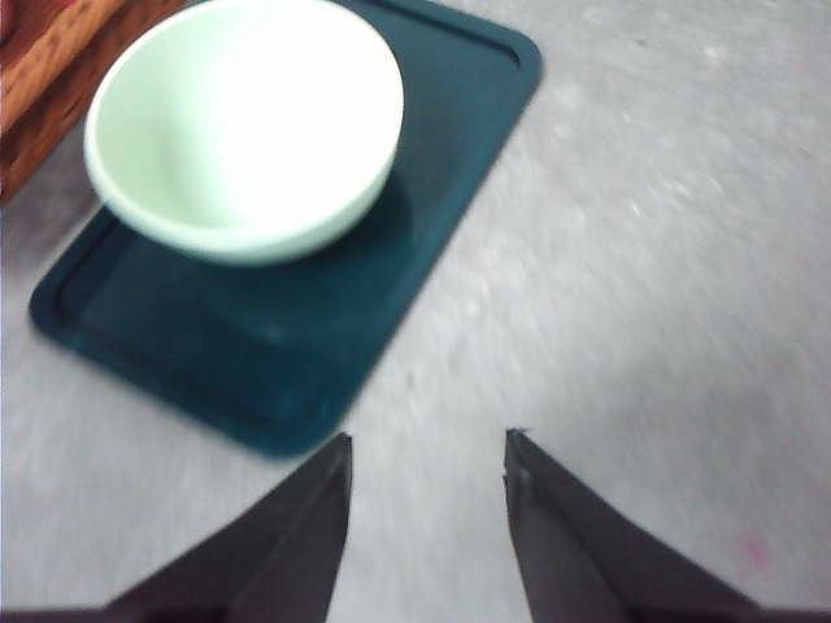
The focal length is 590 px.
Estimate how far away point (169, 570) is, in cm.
7.5
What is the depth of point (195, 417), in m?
0.257
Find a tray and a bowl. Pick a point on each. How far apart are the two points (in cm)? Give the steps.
Tray: pixel (264, 353), depth ≈ 27.1 cm
Bowl: pixel (243, 129), depth ≈ 28.6 cm
Difference in the image plane ≈ 10.9 cm
Depth difference = 28.6 − 27.1 = 1.5 cm
Total distance = √(difference in the image plane² + depth difference²) = √(10.9² + 1.5²) = 11.0 cm
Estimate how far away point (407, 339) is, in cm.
27.6
